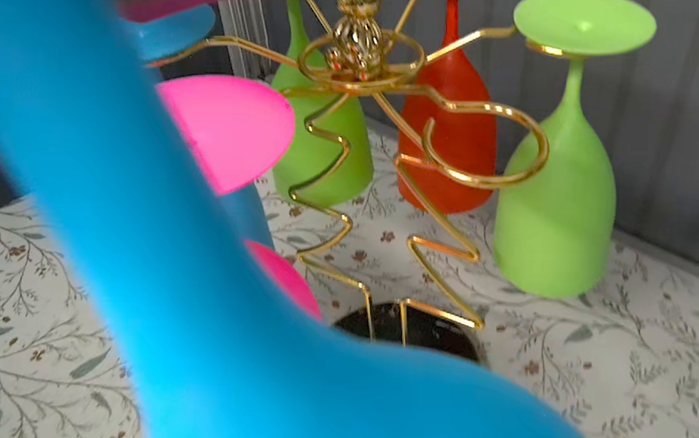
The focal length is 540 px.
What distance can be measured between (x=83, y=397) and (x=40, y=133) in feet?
1.731

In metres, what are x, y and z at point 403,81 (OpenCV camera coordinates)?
(0.029, -0.066, 0.271)

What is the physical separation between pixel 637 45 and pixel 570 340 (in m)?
0.316

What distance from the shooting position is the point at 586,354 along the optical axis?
476 millimetres

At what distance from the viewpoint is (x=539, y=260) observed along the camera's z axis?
337 millimetres

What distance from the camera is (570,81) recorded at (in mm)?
289

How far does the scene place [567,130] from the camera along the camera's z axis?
0.995 ft

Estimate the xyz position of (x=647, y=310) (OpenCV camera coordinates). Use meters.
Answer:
(0.297, 0.086, 0.500)

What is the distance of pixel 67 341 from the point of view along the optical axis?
56.2 centimetres

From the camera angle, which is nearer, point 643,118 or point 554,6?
point 554,6

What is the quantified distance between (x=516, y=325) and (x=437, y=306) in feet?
0.261

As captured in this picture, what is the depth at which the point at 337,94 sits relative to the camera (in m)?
0.302

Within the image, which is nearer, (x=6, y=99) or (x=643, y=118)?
(x=6, y=99)

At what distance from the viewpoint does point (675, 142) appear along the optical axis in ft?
1.670

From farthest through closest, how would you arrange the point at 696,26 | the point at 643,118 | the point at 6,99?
the point at 643,118 > the point at 696,26 > the point at 6,99

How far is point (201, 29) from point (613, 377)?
1.363ft

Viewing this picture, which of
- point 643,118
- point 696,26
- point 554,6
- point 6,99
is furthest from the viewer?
point 643,118

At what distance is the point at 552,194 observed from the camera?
313 millimetres

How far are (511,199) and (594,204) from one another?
0.052 metres

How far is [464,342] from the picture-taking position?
0.480 meters

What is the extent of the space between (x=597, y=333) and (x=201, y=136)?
0.420 meters

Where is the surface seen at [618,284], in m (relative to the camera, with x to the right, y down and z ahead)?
(0.280, 0.064, 0.528)
